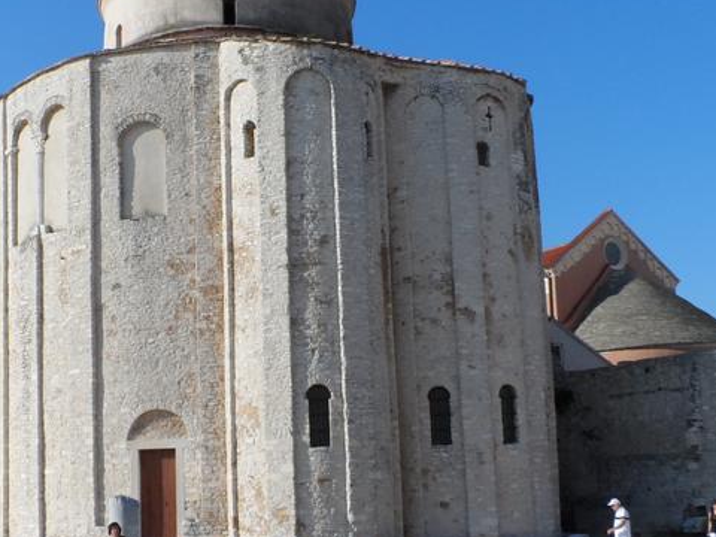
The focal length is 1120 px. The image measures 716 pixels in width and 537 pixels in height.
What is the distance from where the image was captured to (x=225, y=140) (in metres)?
22.9

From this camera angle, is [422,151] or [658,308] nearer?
[422,151]

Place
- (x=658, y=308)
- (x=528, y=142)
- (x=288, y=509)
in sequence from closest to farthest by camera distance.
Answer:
(x=288, y=509), (x=528, y=142), (x=658, y=308)

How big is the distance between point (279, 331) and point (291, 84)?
5088 mm

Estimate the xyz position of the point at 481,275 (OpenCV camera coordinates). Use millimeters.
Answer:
(2547, 145, 23676)

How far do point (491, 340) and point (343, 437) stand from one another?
13.6ft

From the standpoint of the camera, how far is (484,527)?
2248 centimetres

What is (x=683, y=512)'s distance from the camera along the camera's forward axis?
1057 inches

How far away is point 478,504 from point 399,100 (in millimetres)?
8683

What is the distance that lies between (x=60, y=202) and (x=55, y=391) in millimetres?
4155

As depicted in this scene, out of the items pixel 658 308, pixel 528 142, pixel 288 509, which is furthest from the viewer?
pixel 658 308

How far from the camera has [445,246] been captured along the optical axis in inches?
929

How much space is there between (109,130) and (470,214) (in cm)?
786

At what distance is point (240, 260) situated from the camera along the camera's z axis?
2228 cm

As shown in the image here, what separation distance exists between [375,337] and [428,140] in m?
4.75

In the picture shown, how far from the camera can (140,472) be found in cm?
2200

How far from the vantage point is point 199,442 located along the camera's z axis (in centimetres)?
2189

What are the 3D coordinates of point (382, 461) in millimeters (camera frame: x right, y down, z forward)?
(463, 3752, 21711)

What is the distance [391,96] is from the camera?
24.4 meters

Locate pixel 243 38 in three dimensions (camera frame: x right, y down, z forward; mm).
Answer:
(-2424, -4866, 23565)

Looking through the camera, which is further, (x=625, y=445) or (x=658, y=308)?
(x=658, y=308)

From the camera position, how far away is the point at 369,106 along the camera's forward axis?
2324cm

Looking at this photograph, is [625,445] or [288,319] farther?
[625,445]
